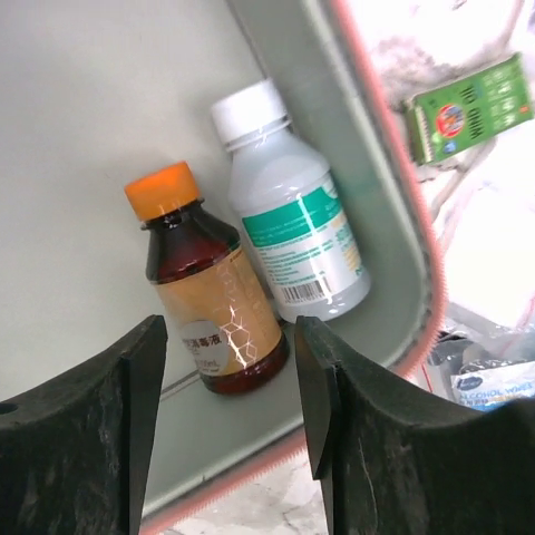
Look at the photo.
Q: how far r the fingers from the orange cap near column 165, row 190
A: 6.0 cm
